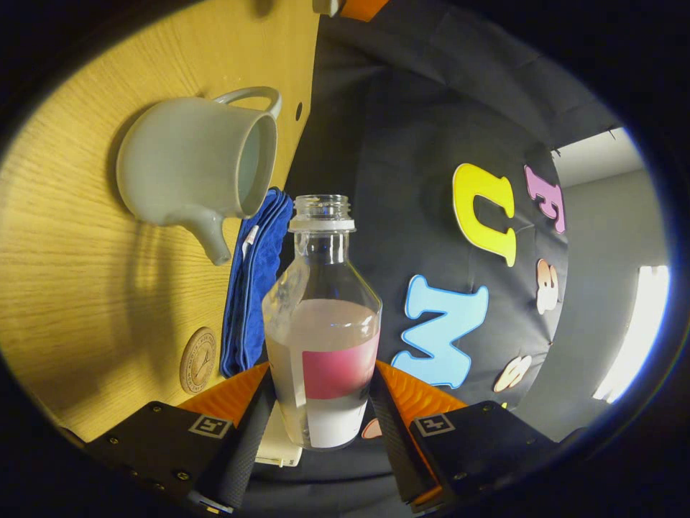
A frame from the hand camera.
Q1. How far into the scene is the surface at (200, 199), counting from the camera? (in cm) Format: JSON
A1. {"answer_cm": 6.6}

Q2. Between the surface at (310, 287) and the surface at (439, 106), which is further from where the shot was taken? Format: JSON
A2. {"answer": "surface at (439, 106)"}

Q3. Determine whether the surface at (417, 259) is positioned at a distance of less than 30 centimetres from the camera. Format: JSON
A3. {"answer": false}

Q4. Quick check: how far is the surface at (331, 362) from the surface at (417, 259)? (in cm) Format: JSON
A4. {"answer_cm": 40.5}

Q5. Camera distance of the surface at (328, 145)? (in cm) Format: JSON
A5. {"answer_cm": 46.1}

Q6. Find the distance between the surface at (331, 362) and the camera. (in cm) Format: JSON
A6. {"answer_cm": 7.8}

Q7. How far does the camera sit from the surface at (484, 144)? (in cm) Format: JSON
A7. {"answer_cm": 53.4}

